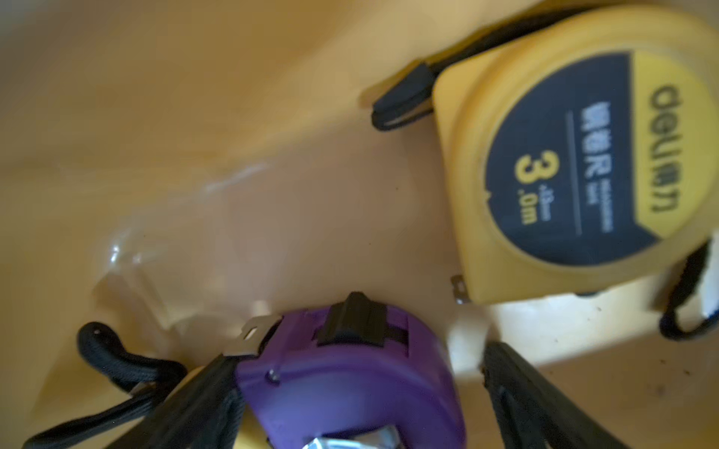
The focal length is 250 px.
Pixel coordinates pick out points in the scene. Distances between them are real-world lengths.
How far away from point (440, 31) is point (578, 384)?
12.4 centimetres

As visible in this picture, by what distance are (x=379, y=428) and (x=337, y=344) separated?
0.091 ft

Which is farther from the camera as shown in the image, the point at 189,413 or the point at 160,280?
the point at 160,280

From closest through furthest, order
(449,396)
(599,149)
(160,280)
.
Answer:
(599,149)
(449,396)
(160,280)

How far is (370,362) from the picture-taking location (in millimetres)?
75

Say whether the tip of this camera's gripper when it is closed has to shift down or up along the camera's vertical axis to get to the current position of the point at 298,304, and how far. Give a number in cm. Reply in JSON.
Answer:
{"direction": "up", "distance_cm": 1.9}

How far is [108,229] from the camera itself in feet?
0.329

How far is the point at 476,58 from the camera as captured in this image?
0.057 meters

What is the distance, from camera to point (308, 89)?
3.03 inches

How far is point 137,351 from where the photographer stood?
0.372 ft

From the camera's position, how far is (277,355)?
0.263ft

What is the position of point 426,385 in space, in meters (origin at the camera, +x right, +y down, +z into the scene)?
(0.020, 0.047, 0.075)

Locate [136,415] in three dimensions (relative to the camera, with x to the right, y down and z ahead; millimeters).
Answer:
(-87, 71, 97)

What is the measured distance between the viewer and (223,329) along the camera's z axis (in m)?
0.108

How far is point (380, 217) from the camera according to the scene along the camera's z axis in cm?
8.6

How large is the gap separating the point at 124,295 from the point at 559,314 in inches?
6.81

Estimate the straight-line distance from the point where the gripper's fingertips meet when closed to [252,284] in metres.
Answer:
0.051

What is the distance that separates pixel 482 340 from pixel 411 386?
0.036 meters

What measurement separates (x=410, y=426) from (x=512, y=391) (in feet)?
0.107

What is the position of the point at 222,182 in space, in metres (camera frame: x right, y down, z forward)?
(-0.049, -0.012, 0.089)

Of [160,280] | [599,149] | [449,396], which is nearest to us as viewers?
[599,149]

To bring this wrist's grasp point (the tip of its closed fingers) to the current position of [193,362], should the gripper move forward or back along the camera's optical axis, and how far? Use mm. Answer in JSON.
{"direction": "forward", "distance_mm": 20}

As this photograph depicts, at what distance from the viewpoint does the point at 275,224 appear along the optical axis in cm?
9.1

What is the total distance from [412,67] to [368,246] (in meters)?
0.054

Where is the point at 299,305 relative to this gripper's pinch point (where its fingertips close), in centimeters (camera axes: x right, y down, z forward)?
(-2.5, -1.8, 0.5)

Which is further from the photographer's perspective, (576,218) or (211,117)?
(211,117)

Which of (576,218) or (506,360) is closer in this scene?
(576,218)
